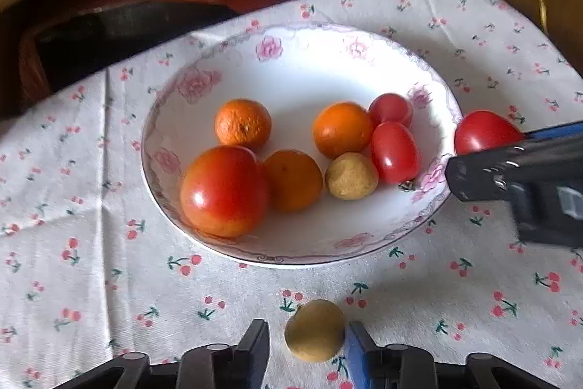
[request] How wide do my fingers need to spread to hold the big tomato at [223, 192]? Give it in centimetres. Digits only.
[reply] 4
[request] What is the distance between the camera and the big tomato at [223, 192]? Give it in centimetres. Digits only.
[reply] 16
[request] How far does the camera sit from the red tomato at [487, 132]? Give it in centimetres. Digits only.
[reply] 13
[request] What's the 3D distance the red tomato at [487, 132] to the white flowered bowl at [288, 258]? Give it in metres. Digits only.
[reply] 0.10
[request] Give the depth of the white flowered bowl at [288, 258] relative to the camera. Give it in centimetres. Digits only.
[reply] 17
